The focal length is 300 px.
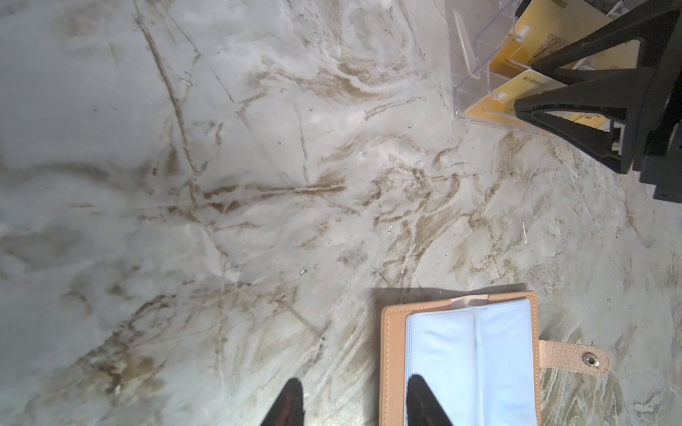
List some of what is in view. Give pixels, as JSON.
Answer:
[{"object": "clear tiered stand", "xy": [471, 42]}]

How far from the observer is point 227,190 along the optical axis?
0.156m

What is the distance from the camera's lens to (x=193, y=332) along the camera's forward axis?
0.141 meters

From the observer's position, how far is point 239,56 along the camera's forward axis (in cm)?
16.7

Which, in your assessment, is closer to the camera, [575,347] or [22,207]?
[22,207]

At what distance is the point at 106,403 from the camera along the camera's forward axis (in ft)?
0.411

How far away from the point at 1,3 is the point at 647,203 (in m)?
0.603

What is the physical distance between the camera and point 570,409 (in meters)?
0.259

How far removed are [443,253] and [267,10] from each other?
0.601 feet

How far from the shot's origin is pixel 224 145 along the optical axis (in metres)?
0.158

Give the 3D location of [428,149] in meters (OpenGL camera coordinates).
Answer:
(0.065, 0.043, -0.218)

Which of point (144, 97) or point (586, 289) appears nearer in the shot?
point (144, 97)

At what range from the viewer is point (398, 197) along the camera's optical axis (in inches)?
7.94

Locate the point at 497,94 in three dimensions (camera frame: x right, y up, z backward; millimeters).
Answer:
(115, 80, -215)

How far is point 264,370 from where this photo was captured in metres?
0.152

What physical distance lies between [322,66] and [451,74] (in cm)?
11.3

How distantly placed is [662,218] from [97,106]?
2.014 ft

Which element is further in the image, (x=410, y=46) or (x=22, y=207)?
(x=410, y=46)
